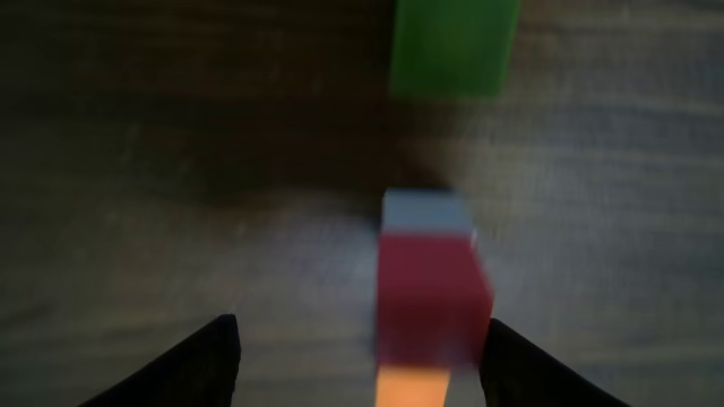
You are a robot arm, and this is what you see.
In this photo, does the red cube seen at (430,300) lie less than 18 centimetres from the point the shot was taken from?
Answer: Yes.
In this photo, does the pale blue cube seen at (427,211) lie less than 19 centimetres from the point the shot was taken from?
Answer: Yes.
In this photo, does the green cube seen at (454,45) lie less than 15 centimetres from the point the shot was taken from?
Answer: Yes.
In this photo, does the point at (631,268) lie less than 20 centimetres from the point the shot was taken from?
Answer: Yes.
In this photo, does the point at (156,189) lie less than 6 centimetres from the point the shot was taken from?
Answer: No.
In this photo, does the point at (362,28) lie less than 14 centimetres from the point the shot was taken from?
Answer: Yes.
